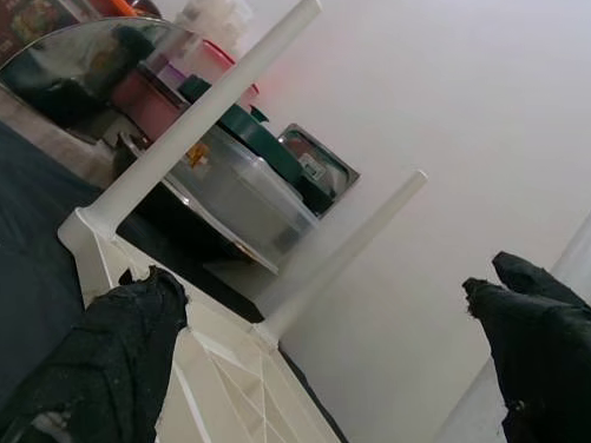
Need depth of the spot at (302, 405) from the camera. 0.658 m
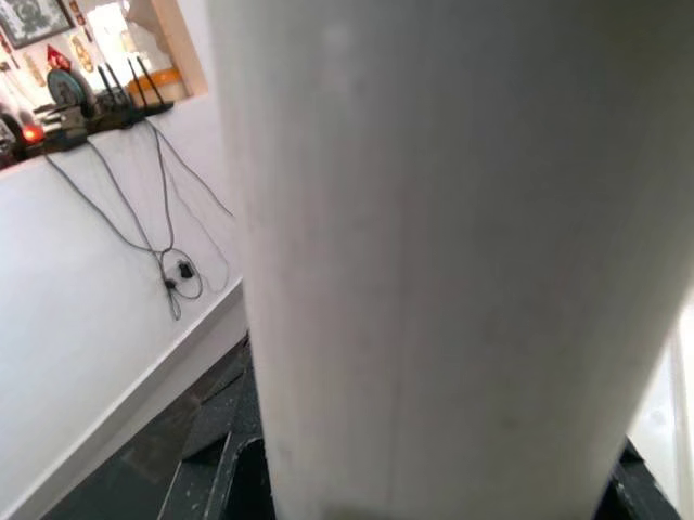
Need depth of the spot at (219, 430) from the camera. 0.067 m
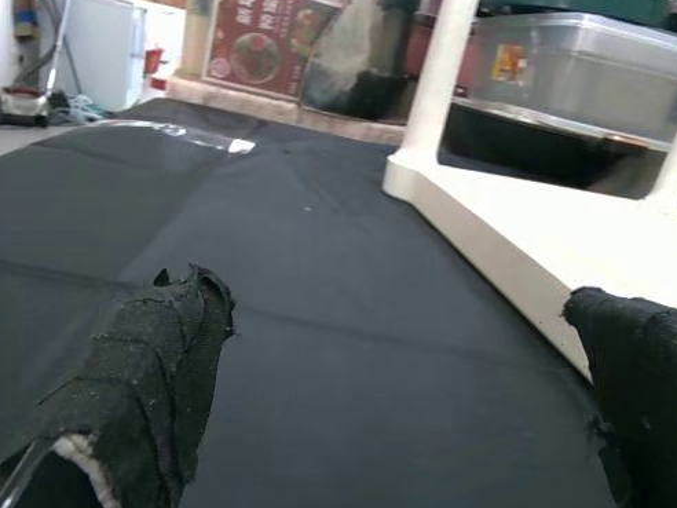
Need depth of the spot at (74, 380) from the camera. 0.066 m
